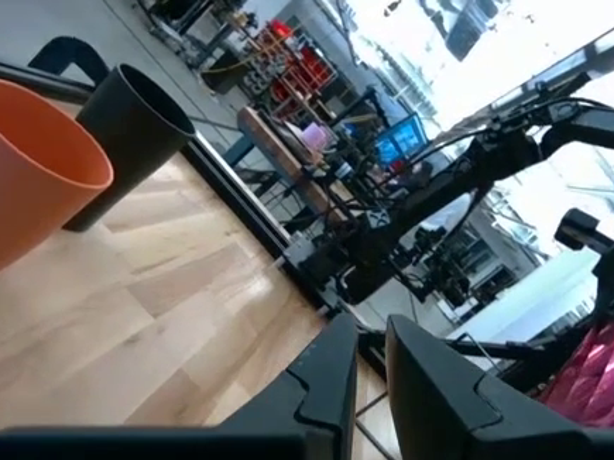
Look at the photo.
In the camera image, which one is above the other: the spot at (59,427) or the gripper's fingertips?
the gripper's fingertips
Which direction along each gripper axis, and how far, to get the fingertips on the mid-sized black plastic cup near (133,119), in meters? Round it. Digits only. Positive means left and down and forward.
(0.16, -0.04, 0.25)
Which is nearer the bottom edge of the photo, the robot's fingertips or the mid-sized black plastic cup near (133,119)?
the robot's fingertips
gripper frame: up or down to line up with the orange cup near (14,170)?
up
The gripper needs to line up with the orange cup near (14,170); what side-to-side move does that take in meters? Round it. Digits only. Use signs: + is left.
0.17
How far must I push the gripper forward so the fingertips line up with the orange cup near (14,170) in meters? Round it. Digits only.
0.12
